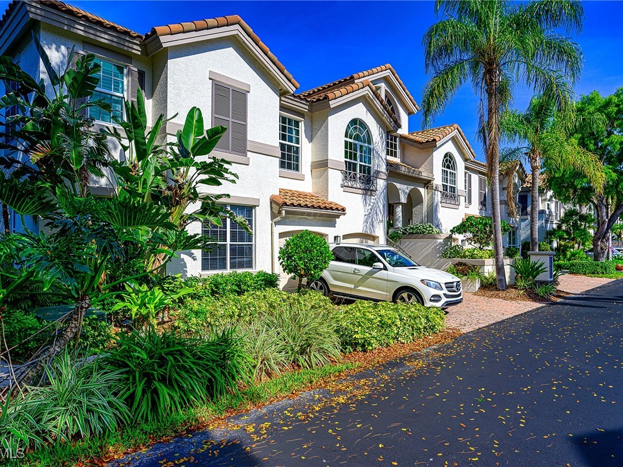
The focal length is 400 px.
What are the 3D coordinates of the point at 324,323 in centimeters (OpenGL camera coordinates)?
(24, -173, -765)

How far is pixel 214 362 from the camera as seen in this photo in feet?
17.9

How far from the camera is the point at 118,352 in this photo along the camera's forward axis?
5.12 m

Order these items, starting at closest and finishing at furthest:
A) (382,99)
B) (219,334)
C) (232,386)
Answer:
(232,386) < (219,334) < (382,99)

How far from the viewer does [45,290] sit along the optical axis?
14.0ft

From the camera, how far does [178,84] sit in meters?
10.8

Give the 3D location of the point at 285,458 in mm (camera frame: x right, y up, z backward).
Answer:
(-264, -2298, -4053)

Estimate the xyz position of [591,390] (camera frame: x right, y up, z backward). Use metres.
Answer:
(4.30, -2.42, -6.23)

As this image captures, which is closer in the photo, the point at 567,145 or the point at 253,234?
the point at 253,234

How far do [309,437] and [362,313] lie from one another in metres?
4.32

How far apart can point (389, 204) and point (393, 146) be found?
10.1 feet

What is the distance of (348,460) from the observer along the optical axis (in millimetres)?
4062

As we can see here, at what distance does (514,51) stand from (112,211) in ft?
50.8

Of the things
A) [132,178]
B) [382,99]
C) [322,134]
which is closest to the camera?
[132,178]

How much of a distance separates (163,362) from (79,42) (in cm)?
874

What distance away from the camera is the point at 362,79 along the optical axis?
18.2 m

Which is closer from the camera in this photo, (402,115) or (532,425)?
(532,425)

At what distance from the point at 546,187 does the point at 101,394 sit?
105ft

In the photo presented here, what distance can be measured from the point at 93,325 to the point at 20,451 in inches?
140

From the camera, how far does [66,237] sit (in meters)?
4.64

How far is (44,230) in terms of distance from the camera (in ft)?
29.1

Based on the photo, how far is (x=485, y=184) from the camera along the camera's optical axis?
2920 centimetres
